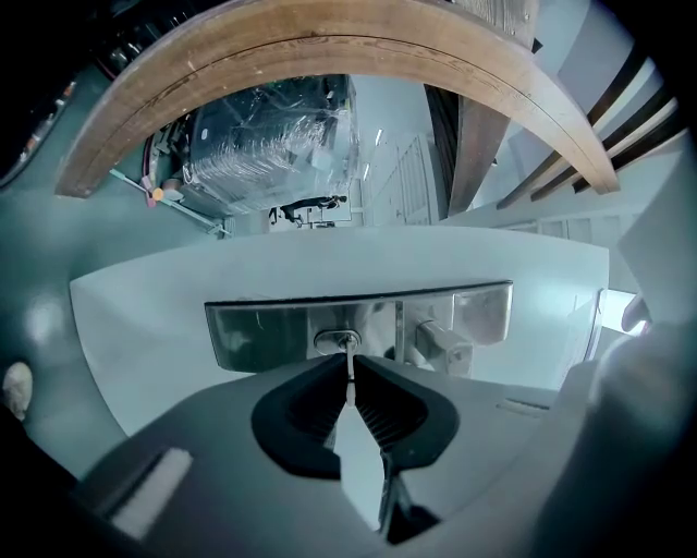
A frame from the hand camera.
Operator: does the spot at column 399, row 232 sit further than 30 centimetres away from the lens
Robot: Nope.
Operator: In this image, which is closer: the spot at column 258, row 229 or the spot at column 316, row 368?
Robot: spot at column 316, row 368
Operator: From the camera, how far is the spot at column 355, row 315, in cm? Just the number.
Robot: 12.9
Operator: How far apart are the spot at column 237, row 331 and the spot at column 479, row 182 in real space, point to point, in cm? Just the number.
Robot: 136.8
